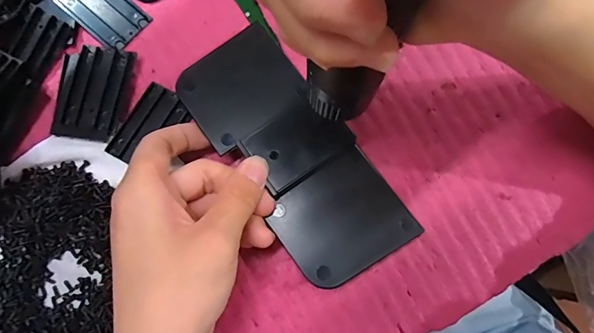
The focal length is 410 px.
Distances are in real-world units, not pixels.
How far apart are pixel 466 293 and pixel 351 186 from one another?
9.3 cm

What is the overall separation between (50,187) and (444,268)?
24.1cm

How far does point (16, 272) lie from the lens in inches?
9.45

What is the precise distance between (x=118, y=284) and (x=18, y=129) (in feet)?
0.479

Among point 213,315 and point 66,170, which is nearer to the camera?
point 213,315

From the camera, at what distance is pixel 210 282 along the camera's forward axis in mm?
177

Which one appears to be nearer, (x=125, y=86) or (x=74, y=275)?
(x=74, y=275)

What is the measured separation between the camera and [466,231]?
0.814ft

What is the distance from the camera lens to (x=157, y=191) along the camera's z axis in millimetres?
189

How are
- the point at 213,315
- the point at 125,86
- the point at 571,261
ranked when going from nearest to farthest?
the point at 213,315
the point at 125,86
the point at 571,261

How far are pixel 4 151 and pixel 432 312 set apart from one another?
0.904 ft

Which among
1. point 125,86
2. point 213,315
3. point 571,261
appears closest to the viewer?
point 213,315

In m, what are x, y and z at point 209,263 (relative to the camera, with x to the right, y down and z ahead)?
(-0.039, 0.043, 0.180)

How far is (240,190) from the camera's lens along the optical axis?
0.679ft

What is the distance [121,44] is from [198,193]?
0.124m

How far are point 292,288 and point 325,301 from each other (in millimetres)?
21

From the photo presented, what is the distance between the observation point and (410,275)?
0.801 ft

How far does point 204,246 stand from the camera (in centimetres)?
18.2

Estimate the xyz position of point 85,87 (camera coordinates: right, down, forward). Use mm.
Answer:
(-135, -50, 260)

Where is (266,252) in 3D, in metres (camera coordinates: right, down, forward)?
(-0.019, 0.053, 0.248)

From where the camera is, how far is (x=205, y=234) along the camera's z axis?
18.5 centimetres

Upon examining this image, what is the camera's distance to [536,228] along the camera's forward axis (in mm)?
249

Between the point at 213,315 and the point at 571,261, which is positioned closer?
the point at 213,315
